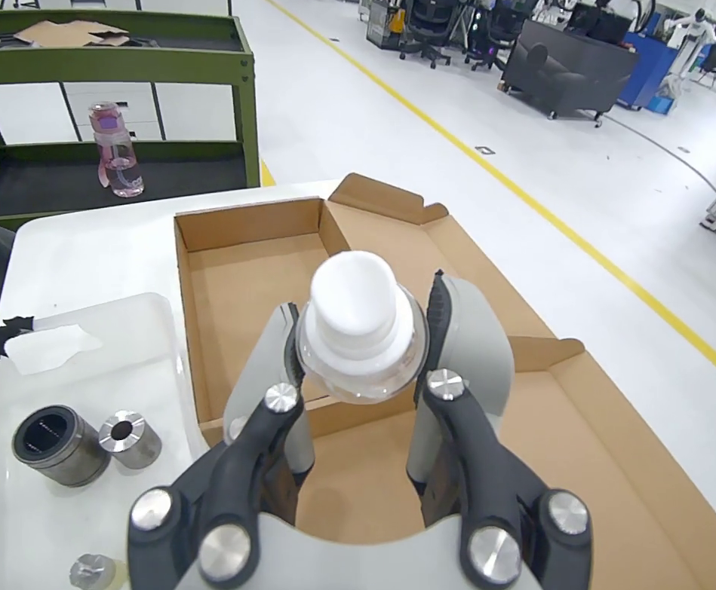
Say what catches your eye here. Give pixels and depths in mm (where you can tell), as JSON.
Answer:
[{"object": "silver bushing", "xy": [130, 438], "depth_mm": 320}, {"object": "green cart", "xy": [80, 119]}, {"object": "dark ring bearing", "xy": [57, 444]}, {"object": "pink bottle", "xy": [115, 148], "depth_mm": 867}]

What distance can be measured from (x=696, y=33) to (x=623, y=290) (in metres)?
5.86

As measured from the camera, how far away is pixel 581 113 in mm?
3459

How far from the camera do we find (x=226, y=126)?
77.58 inches

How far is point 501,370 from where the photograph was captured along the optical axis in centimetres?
10.0

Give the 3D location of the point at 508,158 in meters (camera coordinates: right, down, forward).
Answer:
(1.004, -0.923, 2.381)

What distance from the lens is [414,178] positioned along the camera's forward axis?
200.1 centimetres

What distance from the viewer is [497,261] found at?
1.59 metres

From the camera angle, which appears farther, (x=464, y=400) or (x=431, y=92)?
(x=431, y=92)

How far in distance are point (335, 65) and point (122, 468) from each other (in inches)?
143.61

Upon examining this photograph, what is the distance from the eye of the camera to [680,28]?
4.11 m

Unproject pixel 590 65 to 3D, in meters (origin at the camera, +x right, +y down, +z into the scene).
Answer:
(1.942, -1.936, 2.850)

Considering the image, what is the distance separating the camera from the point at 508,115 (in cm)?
303.6

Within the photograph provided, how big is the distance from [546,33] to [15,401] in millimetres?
3999

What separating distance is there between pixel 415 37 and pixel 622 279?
11.466 ft

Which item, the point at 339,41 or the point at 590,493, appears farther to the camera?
the point at 339,41

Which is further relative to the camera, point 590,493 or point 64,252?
point 64,252

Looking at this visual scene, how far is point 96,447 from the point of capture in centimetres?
33.1
